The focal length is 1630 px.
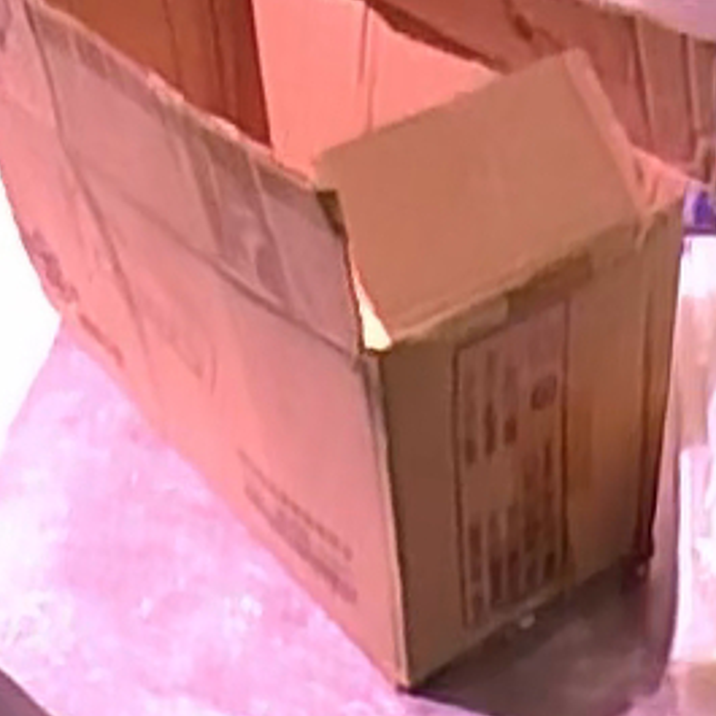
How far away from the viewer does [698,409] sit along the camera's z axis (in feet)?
2.327

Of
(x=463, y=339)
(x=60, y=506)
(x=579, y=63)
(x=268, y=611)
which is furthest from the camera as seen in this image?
(x=60, y=506)

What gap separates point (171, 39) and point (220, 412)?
258 mm

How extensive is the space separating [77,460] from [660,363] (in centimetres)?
32.3

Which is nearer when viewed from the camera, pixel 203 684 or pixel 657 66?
pixel 657 66

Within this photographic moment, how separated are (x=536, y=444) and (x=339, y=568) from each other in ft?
0.351

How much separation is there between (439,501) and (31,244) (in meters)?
0.347

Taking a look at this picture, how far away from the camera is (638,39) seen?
65.1cm

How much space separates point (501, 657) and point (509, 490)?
9.2 cm

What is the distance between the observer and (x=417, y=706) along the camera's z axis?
0.696 meters

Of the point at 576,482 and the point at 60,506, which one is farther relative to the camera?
the point at 60,506

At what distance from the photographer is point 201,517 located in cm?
79.9

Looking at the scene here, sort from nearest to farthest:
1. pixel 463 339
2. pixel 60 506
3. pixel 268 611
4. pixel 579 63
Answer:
pixel 463 339, pixel 579 63, pixel 268 611, pixel 60 506

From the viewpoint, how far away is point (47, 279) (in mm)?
904

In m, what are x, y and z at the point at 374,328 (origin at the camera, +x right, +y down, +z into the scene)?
(0.006, -0.010, 0.579)

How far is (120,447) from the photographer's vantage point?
0.854m

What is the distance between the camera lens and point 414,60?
33.51 inches

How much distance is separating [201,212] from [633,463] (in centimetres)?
23.9

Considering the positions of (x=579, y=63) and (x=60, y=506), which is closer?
(x=579, y=63)

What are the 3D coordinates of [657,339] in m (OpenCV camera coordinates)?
(0.130, -0.008, 0.706)

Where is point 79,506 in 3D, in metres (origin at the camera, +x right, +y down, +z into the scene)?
(-0.146, 0.078, 0.849)

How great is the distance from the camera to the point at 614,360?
691 millimetres

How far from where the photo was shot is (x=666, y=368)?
721 mm
